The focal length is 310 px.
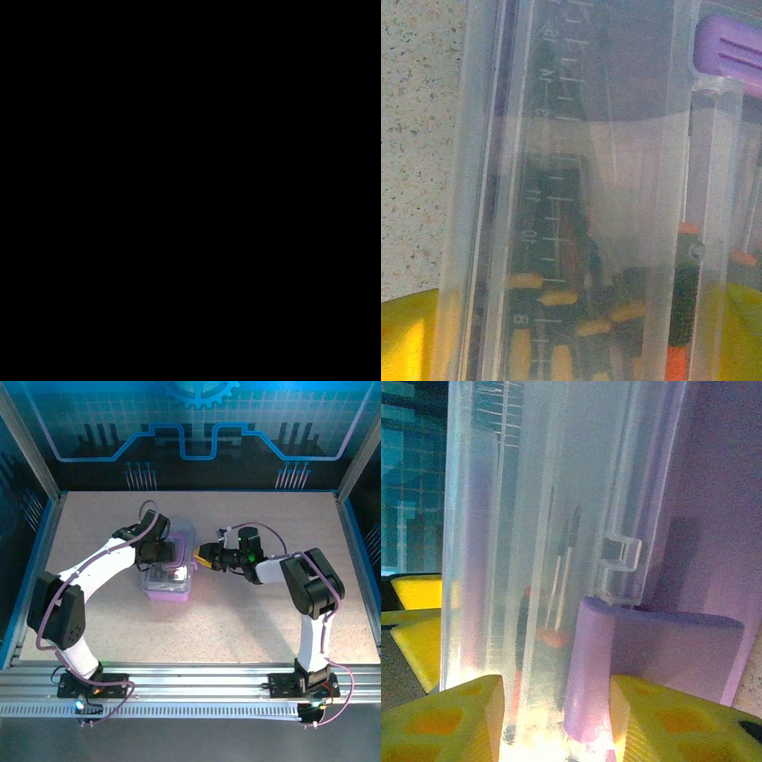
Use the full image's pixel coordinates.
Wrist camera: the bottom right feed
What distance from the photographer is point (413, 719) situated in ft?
0.213

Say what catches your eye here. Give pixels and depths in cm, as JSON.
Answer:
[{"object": "purple handle", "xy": [653, 659], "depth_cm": 9.5}]

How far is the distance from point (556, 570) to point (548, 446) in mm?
37

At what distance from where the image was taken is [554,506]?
9.2 cm

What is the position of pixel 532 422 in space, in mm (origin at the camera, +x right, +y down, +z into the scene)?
(-11, -42, 86)

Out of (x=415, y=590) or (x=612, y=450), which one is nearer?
(x=612, y=450)

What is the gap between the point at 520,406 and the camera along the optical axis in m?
0.085

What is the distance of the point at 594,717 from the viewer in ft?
0.323

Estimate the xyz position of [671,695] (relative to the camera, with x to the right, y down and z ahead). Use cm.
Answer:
(2.4, 3.0, 7.6)

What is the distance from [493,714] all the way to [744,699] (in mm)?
119

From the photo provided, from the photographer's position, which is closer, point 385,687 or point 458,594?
point 458,594

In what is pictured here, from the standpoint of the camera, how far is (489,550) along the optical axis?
94mm

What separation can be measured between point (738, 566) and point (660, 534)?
4.6 centimetres

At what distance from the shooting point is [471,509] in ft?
0.294

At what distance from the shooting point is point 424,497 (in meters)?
0.608

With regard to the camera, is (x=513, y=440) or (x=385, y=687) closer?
(x=513, y=440)

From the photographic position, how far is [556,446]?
88 mm

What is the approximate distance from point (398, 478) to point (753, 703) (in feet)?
2.154
